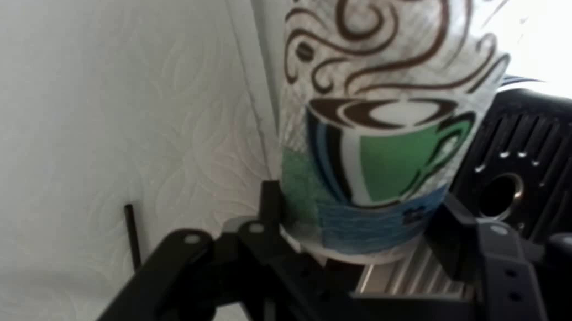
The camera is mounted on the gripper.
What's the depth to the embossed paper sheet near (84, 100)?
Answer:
16.7 centimeters.
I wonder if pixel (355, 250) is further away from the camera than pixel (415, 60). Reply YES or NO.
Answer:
YES.
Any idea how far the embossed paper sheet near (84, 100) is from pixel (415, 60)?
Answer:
13.8 centimeters.
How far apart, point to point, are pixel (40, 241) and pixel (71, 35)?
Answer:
9.3 centimeters.
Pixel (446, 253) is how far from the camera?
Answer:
14.2 centimeters.
